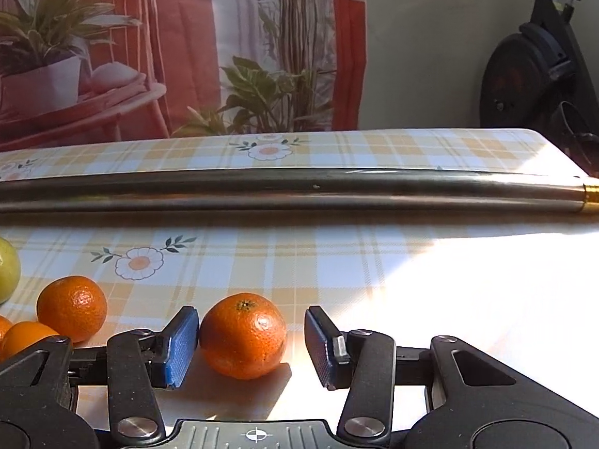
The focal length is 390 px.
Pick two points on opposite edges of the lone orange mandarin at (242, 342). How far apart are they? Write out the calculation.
Real size ≈ 3.8 cm
Edge pixels: (238, 379), (248, 292)
Apparent size = √((248 - 238)² + (379 - 292)²) = 88 px
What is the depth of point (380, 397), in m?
0.065
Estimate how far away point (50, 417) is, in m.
0.053
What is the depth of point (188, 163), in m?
0.334
